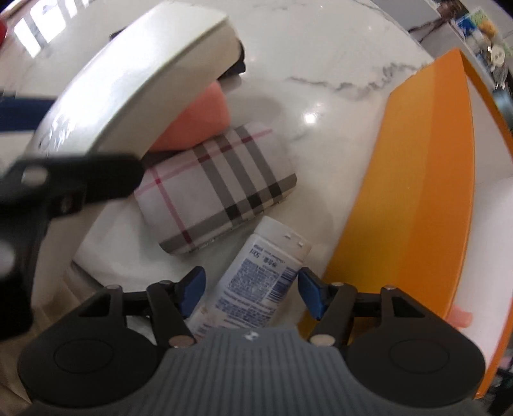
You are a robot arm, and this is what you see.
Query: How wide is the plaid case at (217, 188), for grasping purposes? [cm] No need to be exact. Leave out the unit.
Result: 6
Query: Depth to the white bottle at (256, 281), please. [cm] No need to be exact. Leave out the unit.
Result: 14
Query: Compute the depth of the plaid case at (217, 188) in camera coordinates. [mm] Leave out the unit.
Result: 149
